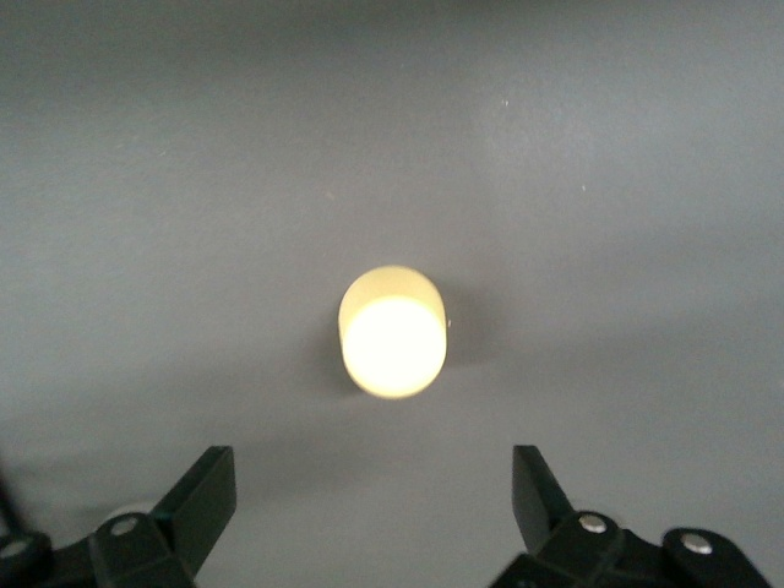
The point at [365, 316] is 7.9 cm above the work surface.
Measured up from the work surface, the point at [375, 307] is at 7.9 cm.
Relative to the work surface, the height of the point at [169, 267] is 0.0 cm.
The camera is 33.7 cm above the work surface.
